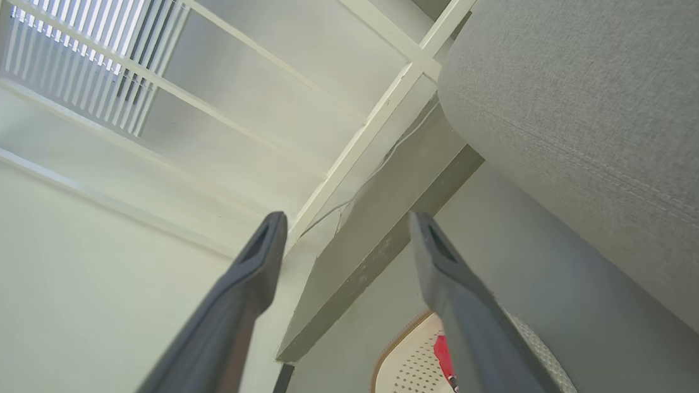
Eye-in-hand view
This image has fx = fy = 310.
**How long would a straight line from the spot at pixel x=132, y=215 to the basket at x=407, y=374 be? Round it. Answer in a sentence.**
The Euclidean distance from the spot at pixel x=132, y=215 to the basket at x=407, y=374 measures 86 cm.

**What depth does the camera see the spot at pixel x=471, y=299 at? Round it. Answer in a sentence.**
The spot at pixel x=471, y=299 has a depth from the camera of 7 cm.

